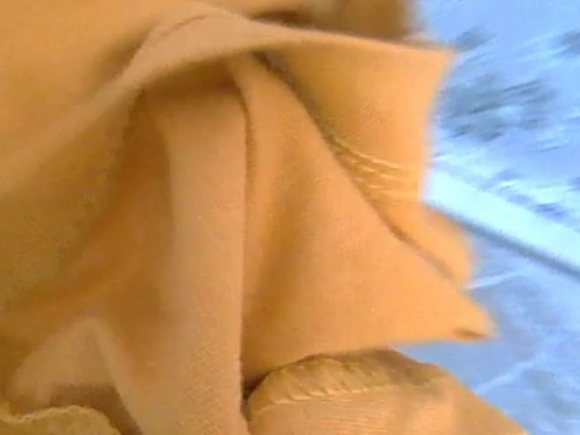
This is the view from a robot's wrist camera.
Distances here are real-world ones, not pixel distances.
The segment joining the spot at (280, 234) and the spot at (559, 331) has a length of 0.248 m.
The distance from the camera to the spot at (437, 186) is 0.320 m.
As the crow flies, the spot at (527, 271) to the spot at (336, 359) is 0.240 m.
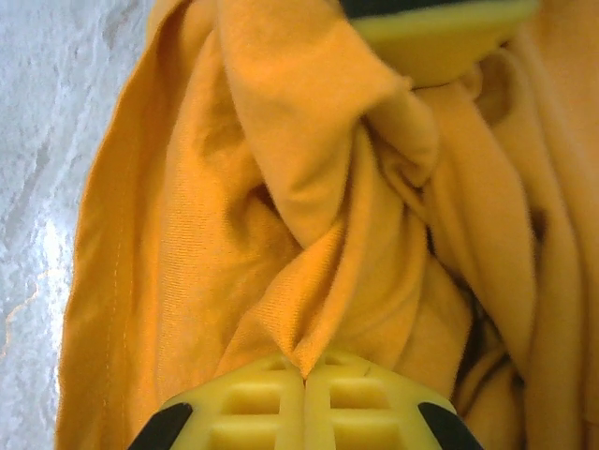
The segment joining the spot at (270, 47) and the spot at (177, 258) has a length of 0.053 m.
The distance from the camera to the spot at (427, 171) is 0.094 m.
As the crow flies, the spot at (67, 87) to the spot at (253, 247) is 0.140 m.
